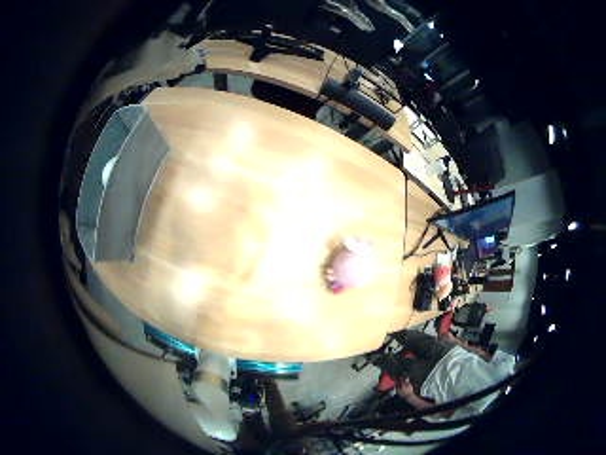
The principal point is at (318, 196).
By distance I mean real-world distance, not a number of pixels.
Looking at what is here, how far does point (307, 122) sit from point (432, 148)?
1108mm

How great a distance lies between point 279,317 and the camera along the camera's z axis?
11.66 inches

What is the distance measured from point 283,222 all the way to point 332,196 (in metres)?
0.163

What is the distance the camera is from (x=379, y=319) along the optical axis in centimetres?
39.5

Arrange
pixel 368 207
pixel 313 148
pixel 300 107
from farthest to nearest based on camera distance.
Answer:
pixel 300 107, pixel 368 207, pixel 313 148

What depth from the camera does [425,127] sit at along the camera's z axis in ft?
3.045

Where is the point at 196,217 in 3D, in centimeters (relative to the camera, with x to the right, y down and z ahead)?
(-28.1, 1.9, 27.1)

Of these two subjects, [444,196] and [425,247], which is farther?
[444,196]

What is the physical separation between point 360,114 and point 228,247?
0.581 metres

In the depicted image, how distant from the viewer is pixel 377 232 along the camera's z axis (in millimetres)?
453

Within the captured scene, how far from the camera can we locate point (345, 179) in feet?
1.454

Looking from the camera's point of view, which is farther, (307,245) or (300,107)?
(300,107)

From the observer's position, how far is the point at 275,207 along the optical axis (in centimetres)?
34.7

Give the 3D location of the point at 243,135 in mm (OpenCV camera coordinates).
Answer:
(-204, -209, 347)

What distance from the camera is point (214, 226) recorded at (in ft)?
0.938

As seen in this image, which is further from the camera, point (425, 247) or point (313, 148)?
point (425, 247)

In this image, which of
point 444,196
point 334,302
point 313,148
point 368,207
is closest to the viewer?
point 334,302

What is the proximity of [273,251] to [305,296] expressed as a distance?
0.479ft

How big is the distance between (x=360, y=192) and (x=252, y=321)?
0.486 metres

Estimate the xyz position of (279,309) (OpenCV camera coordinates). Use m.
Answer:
(-0.089, 0.251, 0.301)

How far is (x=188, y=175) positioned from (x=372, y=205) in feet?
1.821

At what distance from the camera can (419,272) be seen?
571 mm

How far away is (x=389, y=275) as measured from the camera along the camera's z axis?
0.440 metres
